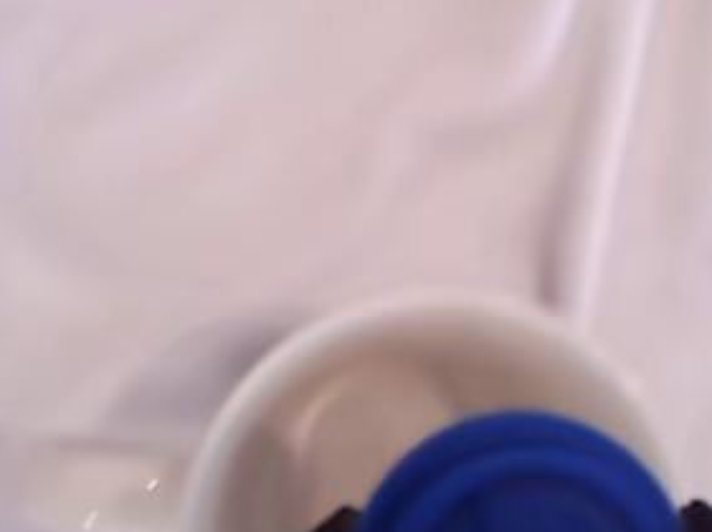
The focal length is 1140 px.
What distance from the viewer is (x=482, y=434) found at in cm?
11.8

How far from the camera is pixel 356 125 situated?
0.275 m

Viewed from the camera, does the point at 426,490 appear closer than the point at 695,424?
Yes

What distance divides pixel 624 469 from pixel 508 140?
0.174 metres

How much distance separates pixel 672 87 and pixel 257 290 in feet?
0.388

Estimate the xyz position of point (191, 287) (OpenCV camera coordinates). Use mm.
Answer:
(-37, 5, 266)

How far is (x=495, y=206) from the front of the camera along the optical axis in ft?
0.910

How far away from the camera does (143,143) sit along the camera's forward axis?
0.270 m

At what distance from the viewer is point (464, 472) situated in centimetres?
11.5

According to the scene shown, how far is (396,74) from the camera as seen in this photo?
0.913 feet

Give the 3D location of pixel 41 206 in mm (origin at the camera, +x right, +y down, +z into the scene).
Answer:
(-70, -13, 266)

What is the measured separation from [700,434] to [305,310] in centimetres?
10.2

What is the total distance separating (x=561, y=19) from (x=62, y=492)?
163mm

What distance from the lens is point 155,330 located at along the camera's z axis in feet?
0.865

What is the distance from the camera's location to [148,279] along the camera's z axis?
0.871 ft

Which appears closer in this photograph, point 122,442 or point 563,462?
point 563,462

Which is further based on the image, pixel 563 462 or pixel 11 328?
pixel 11 328

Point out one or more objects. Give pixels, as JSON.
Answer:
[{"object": "red coffee cup", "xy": [287, 426]}]
